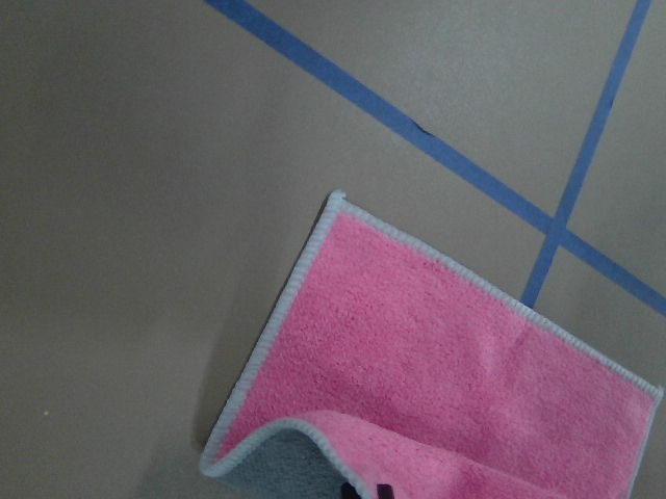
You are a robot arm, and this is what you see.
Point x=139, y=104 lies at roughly 191 mm from the camera.
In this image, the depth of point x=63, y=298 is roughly 185 mm.
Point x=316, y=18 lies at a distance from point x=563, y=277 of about 188 mm.
